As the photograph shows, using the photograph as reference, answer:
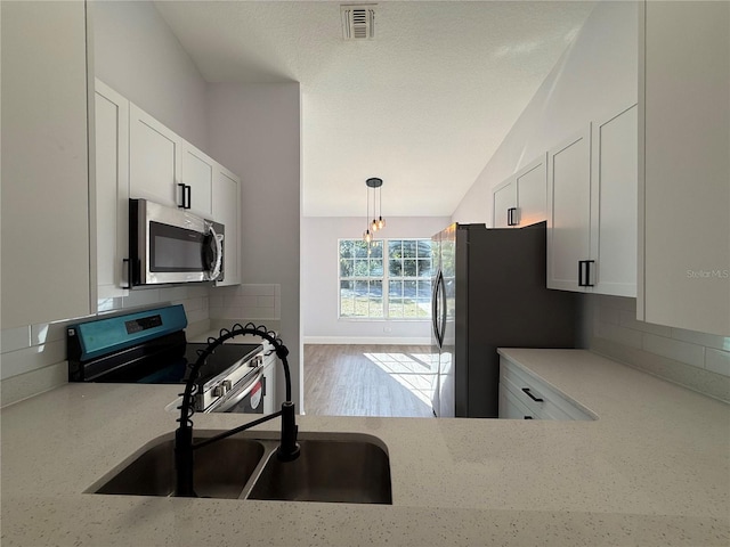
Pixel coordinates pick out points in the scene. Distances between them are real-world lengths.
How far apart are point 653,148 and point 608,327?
4.52 ft

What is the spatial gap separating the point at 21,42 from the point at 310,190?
175 inches

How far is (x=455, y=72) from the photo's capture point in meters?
2.48

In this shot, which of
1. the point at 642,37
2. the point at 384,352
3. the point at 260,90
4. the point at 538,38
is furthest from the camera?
the point at 384,352

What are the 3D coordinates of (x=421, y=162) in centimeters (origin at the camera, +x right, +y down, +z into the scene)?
(72, -141, 402)

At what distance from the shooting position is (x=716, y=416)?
43.4 inches

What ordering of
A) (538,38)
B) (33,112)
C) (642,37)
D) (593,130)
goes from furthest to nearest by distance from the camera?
(538,38) → (593,130) → (642,37) → (33,112)

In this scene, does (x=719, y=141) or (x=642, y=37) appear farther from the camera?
(x=642, y=37)

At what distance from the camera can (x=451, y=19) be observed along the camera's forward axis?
202 centimetres

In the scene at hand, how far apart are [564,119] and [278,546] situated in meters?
2.83

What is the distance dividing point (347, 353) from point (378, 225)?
7.84 ft

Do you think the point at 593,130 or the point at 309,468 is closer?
the point at 309,468

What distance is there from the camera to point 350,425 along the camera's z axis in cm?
97

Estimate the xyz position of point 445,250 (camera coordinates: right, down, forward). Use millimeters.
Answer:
(623, -181, 2457)

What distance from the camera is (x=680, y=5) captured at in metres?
0.75

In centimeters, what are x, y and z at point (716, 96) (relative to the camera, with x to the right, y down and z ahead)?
(76, -38, 69)

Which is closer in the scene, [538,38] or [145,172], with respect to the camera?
[145,172]

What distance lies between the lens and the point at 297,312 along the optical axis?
2535 millimetres

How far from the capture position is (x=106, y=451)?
825mm

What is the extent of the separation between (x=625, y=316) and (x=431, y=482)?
1.66 m

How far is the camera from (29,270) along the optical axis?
64 centimetres

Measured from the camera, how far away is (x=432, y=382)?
9.53 ft

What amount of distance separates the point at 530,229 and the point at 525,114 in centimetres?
148
